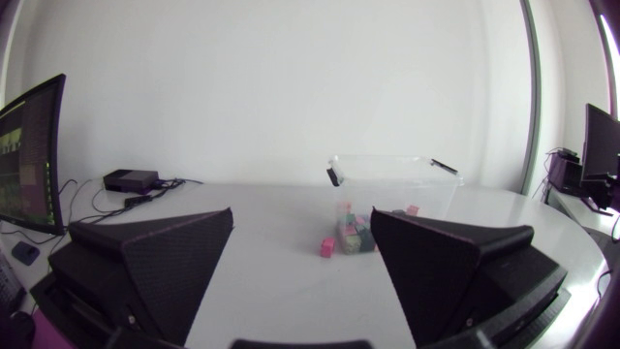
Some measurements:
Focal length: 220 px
Based on this photo, what's the distance between point (374, 243) and point (166, 314) (centimeters)? Number only. 44.0
Tell me which of point (199, 44) and point (323, 272) is more distant from the lens. point (199, 44)
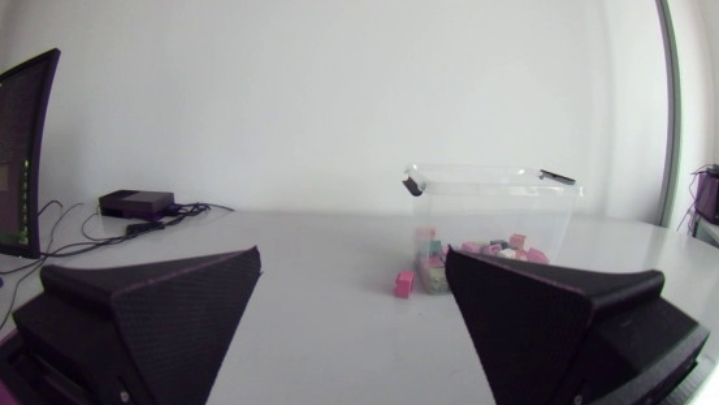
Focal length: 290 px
Based on this photo, what's the distance between point (313, 33) and point (425, 309) (centimeters)? Number only. 70.3
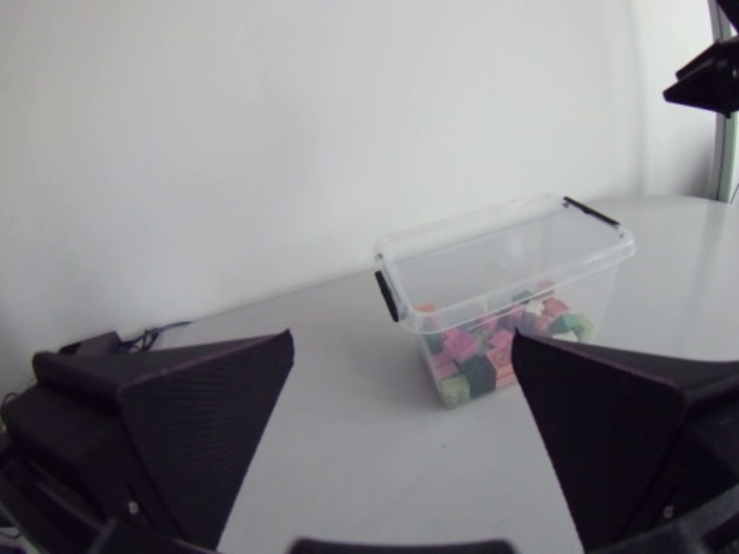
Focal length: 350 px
Based on this photo, what's the distance between point (308, 71) and point (448, 334) (centimeters)? Number only. 51.3
